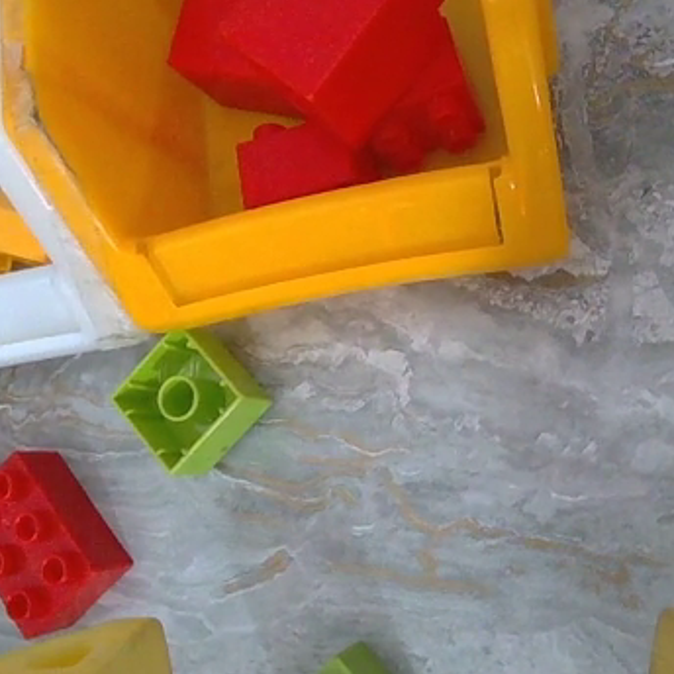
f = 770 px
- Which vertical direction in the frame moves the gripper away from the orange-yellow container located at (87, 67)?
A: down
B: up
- A
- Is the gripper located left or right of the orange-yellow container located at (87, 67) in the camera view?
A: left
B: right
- B
